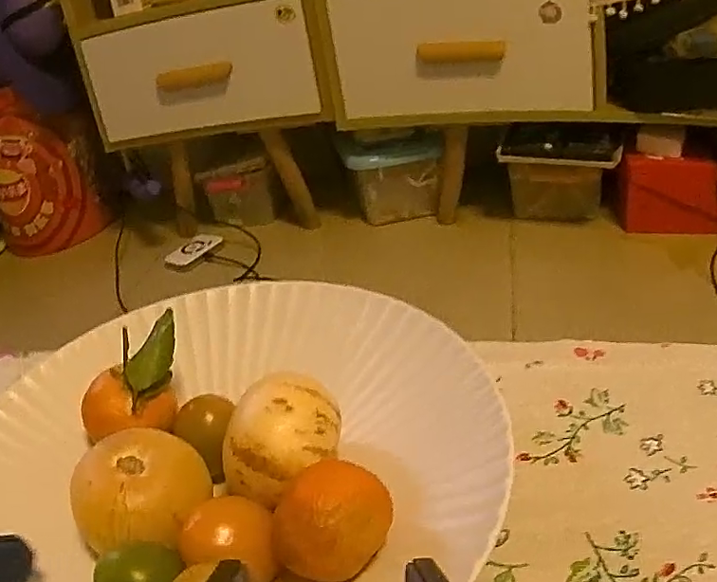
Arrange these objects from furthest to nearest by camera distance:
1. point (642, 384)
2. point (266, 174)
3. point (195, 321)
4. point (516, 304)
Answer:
point (266, 174)
point (516, 304)
point (195, 321)
point (642, 384)

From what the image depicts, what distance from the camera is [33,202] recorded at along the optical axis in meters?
1.230

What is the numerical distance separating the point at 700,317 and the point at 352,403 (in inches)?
28.84

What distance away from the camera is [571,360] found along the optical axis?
30.5cm

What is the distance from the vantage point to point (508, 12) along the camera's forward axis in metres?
0.902

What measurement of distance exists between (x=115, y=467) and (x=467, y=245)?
889 millimetres

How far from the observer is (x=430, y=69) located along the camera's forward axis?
3.181 ft

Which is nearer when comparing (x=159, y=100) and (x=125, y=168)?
(x=159, y=100)

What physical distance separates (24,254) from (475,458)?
1.290 meters

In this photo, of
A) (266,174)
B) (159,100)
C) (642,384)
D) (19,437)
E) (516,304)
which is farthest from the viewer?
(266,174)

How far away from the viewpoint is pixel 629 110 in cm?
94.2

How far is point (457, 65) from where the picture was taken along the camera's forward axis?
95.9 centimetres

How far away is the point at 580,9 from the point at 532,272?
14.98 inches

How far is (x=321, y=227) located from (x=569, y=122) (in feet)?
1.435

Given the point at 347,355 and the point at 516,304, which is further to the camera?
the point at 516,304

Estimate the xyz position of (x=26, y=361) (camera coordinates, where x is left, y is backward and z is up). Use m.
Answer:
(0.188, -0.367, -0.035)

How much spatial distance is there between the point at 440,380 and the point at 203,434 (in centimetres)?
9.0

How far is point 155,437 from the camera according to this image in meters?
0.236

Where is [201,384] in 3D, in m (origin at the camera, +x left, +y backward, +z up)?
(0.068, -0.297, -0.039)

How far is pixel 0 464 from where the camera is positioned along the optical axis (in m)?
0.249

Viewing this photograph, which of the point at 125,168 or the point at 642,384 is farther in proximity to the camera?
the point at 125,168

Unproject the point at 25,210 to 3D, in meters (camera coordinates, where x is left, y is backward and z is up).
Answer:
(0.629, -1.241, 0.172)

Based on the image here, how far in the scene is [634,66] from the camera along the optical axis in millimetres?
901
